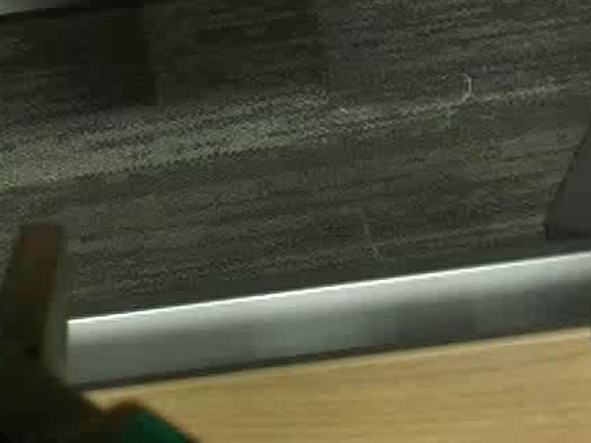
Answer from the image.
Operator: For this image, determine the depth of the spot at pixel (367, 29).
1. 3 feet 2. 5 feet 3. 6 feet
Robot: 2.
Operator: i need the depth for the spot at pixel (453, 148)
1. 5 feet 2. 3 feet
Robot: 1.
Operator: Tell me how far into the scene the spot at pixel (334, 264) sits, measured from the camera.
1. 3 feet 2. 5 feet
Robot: 2.
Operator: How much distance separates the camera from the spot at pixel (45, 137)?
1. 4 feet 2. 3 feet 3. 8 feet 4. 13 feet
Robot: 1.
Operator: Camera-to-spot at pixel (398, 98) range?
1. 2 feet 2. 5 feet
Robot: 2.
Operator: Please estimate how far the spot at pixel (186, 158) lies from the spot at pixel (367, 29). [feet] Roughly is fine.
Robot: 1 foot
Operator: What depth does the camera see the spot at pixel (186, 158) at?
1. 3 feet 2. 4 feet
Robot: 2.
